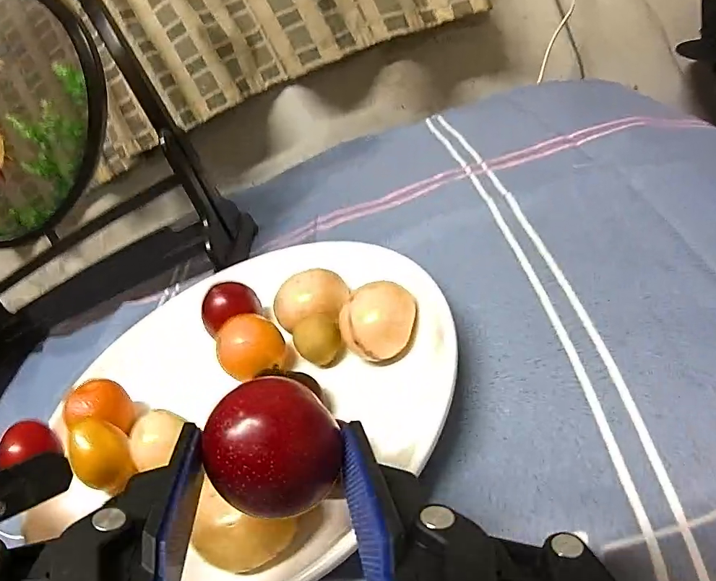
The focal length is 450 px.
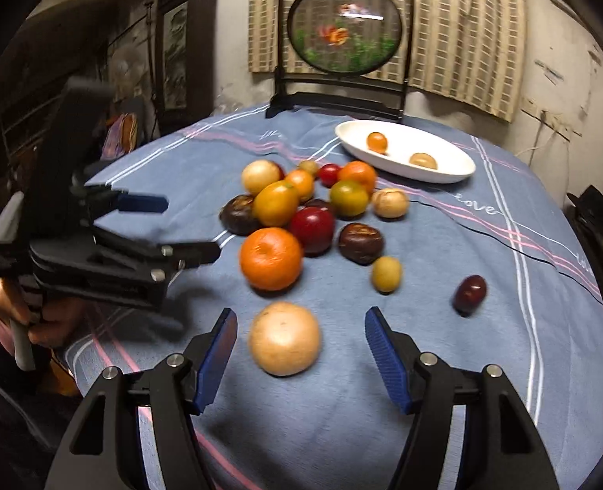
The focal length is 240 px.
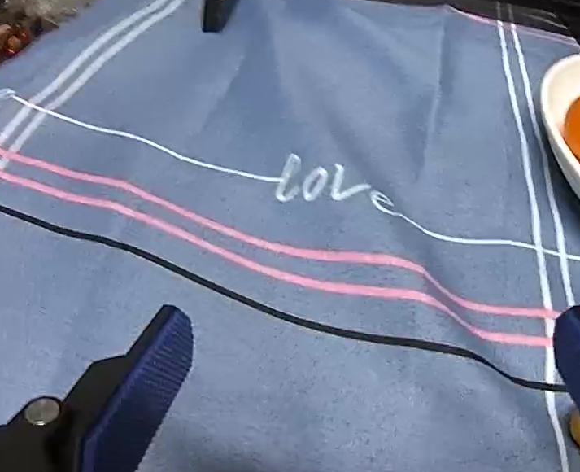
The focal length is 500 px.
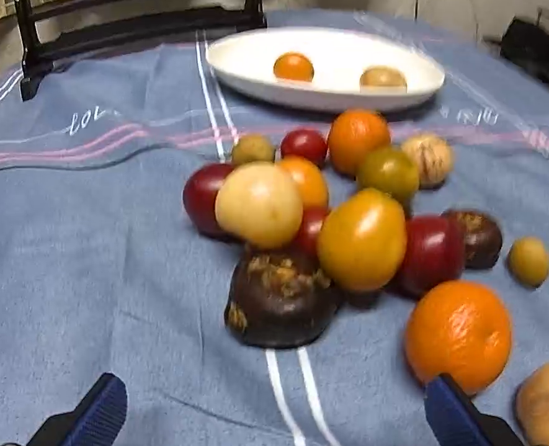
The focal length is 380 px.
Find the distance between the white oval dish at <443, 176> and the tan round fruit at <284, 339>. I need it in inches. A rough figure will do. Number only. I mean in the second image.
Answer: 11
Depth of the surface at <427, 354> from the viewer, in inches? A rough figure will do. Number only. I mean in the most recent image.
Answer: 5
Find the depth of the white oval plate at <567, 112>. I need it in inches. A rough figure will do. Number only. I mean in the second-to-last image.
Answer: 10
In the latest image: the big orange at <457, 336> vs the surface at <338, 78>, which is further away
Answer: surface at <338, 78>
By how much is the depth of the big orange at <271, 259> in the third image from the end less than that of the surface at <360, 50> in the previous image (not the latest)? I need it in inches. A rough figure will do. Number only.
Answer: 7
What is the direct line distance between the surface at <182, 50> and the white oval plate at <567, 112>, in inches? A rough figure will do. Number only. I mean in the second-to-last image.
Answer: 11
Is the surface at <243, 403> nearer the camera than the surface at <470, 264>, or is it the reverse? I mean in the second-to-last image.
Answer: surface at <243, 403>
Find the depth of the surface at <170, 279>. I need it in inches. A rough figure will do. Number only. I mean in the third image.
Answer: 8
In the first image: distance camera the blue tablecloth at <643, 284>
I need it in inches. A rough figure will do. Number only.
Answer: 7
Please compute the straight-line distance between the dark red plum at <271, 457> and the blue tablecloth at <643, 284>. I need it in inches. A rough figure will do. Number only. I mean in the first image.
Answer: 7
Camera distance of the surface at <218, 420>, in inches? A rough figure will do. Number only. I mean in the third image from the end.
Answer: 4
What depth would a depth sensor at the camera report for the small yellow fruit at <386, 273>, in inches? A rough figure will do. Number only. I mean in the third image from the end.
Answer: 7
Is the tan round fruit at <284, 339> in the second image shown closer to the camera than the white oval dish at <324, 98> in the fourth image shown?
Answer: Yes
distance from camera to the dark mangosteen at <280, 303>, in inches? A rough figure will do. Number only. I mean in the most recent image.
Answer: 6
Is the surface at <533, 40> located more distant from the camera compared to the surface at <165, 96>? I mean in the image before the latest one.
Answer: Yes
